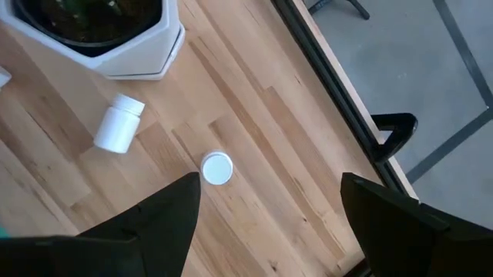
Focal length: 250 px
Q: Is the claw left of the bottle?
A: No
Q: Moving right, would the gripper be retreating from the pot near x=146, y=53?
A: Yes
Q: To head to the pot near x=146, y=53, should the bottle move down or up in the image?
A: Up
